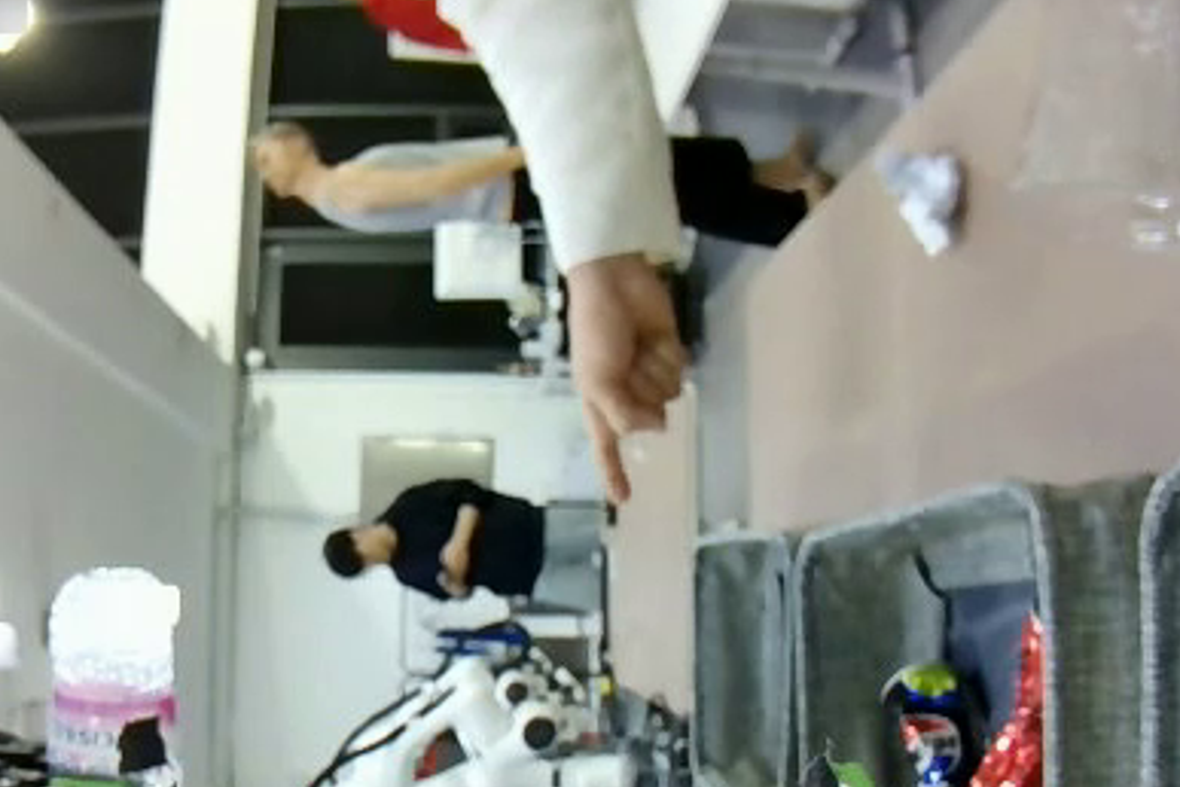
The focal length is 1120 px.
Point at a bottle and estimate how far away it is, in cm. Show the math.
Pixel: (114, 617)
Edges: (109, 775), (115, 567)
Apparent span = √((115 - 109)² + (775 - 567)²) = 208 px
Actual span ≈ 9.5 cm
Distance from the camera = focal length · actual span / apparent span = 1120 · 9.5 / 208 = 51.2 cm
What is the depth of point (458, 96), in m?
6.326
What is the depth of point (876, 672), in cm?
65.1
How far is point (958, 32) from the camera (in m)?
2.167
